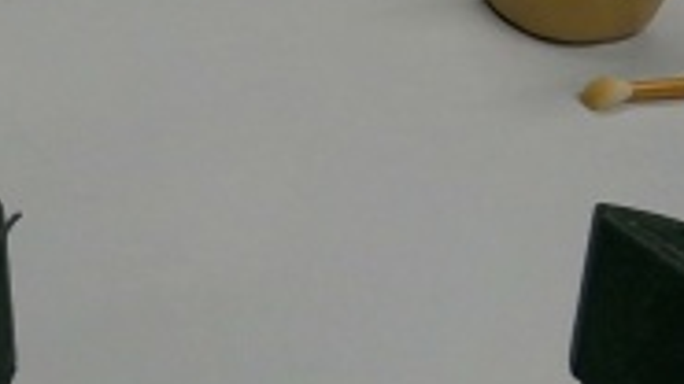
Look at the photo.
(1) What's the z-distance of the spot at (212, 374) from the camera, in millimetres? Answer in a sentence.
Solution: The camera is 196 mm from the spot at (212, 374).
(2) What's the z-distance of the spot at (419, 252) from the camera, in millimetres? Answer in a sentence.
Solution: The camera is 251 mm from the spot at (419, 252).
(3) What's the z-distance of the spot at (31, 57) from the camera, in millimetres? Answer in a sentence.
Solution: The camera is 294 mm from the spot at (31, 57).
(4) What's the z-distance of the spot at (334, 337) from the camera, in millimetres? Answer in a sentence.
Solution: The camera is 215 mm from the spot at (334, 337).
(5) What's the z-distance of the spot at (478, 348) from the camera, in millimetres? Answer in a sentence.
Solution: The camera is 224 mm from the spot at (478, 348).
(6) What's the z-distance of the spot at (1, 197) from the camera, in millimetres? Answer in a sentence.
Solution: The camera is 229 mm from the spot at (1, 197).
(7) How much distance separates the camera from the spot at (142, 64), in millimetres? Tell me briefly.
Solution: Depth: 306 mm.
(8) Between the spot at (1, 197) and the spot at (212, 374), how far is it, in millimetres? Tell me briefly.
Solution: About 89 mm apart.
